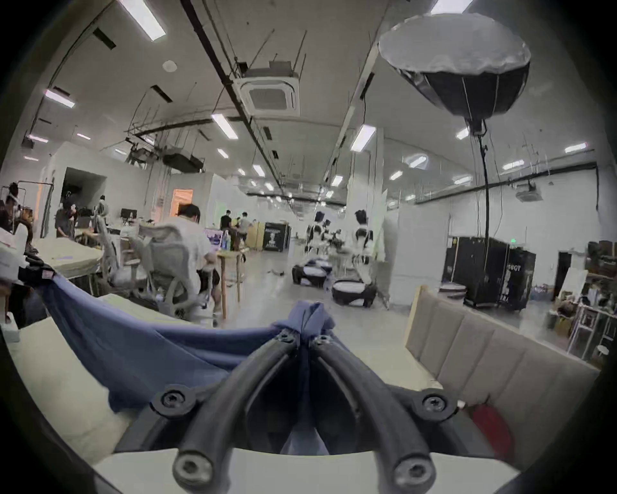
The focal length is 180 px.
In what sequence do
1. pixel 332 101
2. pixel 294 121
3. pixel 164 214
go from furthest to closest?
pixel 164 214 → pixel 294 121 → pixel 332 101

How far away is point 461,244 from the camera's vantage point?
10.324 feet

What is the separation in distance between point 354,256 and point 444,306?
2.217m

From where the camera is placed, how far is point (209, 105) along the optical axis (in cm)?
404.9

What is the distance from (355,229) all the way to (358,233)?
6.02 inches

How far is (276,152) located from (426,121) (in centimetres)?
620.5

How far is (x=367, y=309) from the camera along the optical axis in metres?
2.634

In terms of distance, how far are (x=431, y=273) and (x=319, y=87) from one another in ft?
16.531

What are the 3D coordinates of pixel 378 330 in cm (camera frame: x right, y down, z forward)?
(83.2, 99.9, 194.6)

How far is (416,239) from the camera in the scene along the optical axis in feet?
8.724

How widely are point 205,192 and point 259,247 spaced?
3058 mm

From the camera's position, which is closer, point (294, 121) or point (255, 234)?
point (294, 121)

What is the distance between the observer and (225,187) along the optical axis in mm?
6870

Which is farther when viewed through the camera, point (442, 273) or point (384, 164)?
point (384, 164)

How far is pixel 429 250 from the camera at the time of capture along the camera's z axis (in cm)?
263.3

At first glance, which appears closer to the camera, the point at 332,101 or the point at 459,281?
the point at 459,281

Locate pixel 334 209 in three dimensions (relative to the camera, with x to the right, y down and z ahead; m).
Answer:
(1.065, -1.573, 7.482)

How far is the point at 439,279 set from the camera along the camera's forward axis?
2.626m

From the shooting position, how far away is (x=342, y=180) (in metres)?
7.108

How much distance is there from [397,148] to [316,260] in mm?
5506

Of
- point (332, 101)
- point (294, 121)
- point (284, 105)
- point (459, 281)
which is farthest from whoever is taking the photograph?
point (294, 121)

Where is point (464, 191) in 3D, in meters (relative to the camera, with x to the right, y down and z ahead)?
(6.180, -2.211, 5.313)

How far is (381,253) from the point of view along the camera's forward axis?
3275 mm
